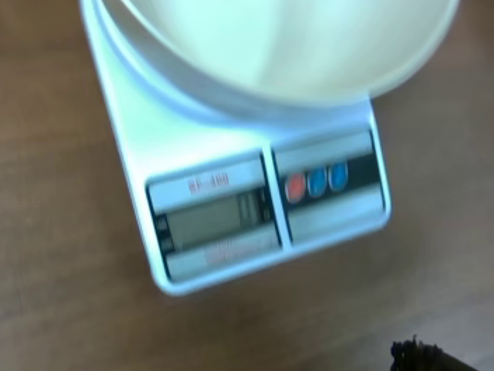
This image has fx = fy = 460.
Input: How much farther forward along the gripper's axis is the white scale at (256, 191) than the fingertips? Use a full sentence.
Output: For the fingertips to be even with the white scale at (256, 191), the arm must advance 0.154 m.
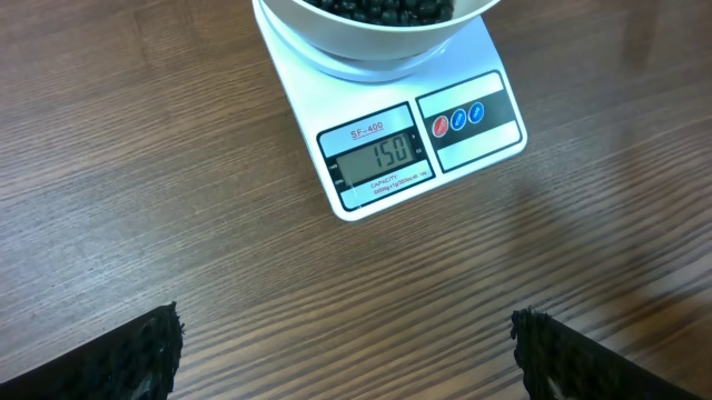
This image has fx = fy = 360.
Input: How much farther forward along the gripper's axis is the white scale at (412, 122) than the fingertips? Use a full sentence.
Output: For the fingertips to be even with the white scale at (412, 122), the arm must advance 0.172 m.
